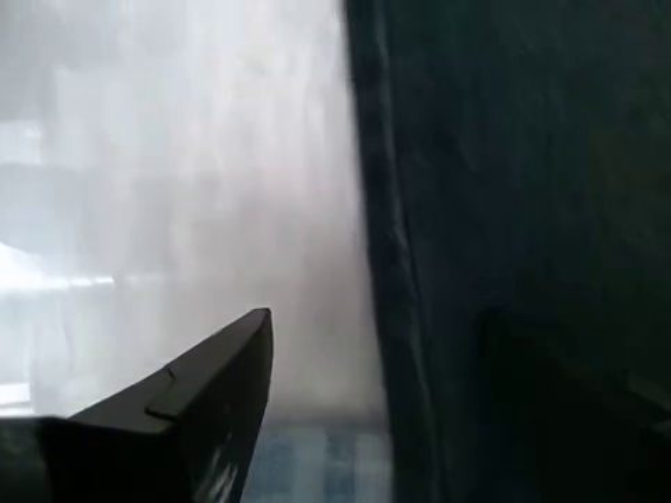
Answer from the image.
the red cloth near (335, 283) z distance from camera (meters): not in frame
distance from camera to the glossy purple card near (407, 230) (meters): no glossy purple card in view
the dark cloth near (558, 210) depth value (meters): 0.11
